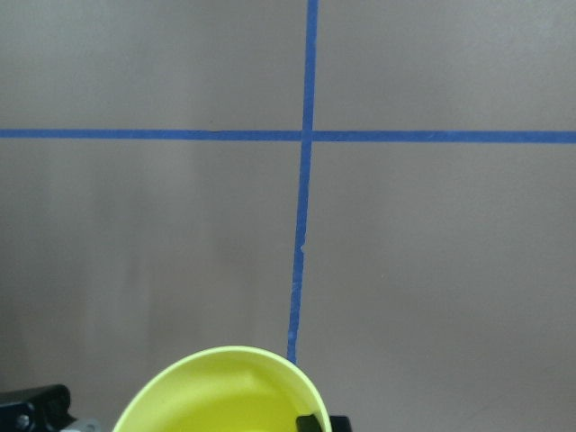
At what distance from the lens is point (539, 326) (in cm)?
33.5

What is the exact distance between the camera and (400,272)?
1.194ft

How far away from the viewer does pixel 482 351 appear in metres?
0.346

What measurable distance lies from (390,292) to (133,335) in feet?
0.874

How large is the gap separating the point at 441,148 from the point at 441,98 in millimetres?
43

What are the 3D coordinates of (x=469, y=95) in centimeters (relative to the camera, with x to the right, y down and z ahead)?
(15.3, -10.1, 35.1)

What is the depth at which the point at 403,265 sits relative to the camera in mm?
363

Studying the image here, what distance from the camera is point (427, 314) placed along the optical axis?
1.174ft

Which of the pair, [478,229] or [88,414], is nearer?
[478,229]

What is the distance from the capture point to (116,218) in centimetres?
44.0

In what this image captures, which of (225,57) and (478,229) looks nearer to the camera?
(478,229)

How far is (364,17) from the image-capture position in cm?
37.4

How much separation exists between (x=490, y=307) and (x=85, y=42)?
0.484 metres

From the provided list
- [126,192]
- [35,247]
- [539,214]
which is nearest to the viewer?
[539,214]

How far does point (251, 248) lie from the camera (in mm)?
400

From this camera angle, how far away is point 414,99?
1.189ft

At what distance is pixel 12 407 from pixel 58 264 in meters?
0.304

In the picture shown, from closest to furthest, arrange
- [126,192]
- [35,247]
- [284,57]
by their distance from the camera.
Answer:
[284,57]
[126,192]
[35,247]

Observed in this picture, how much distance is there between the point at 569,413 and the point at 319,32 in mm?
386

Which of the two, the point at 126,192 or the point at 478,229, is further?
the point at 126,192

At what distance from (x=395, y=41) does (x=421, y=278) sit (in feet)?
0.687

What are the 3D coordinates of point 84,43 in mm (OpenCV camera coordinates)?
(-223, -187, 453)

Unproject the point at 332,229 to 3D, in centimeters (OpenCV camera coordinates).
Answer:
(4.1, 1.4, 38.0)
